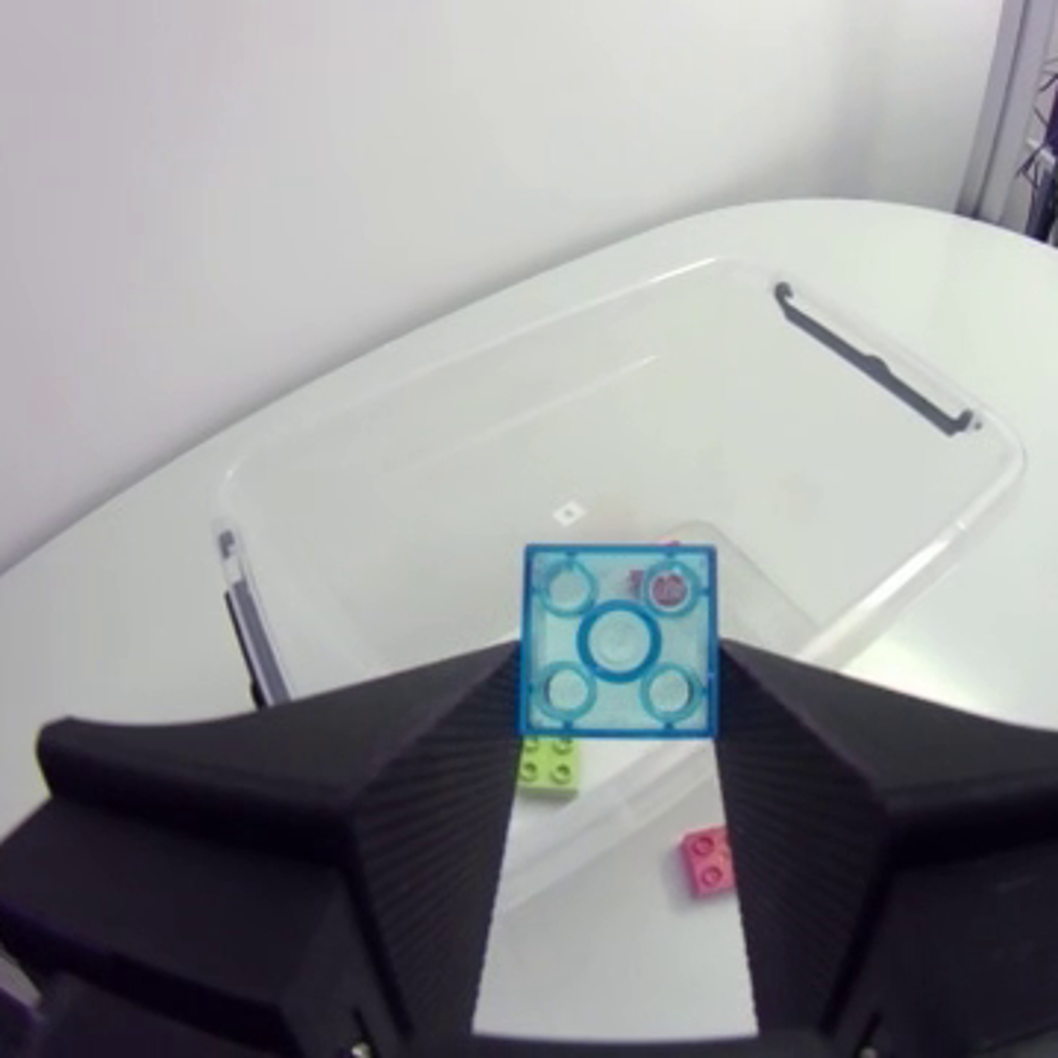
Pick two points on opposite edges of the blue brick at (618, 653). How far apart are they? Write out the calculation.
Physical span ≈ 3.1 cm
Opposite edges: (618, 545), (618, 739)
Span in the image = 739 − 545 = 194 px
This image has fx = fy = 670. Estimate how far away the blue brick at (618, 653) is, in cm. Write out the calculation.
Distance from the camera = focal length × physical span / span in the image = 670 × 3.1 / 194 = 10.7 cm
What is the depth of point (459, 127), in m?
0.503
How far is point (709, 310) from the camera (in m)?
0.332
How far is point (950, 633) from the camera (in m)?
0.372
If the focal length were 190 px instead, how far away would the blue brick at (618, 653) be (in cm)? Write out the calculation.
Distance from the camera = focal length × physical span / span in the image = 190 × 3.1 / 194 = 3.0 cm
